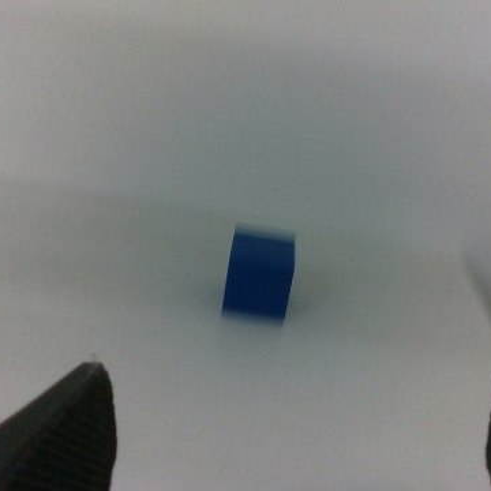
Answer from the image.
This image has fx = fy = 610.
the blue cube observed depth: 0.470m
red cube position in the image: not found
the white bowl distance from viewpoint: no white bowl in this image
